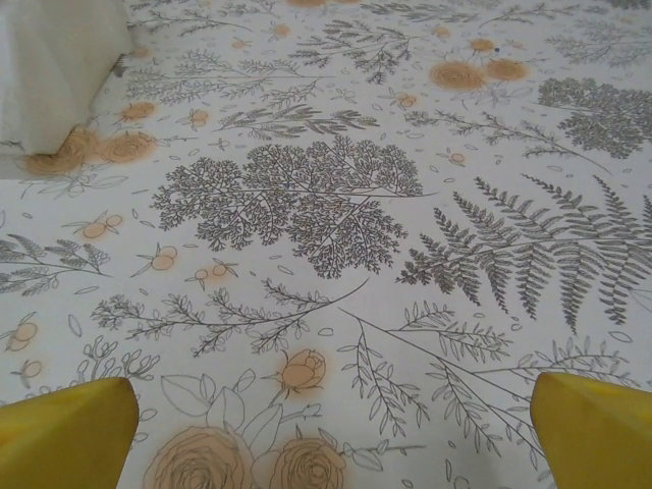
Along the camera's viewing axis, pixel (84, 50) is 26.5 cm out.
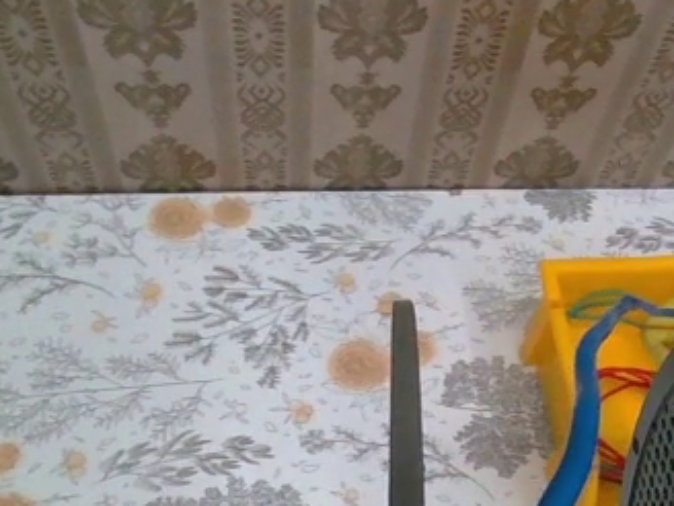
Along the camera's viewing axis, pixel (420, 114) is 58.8 cm out.
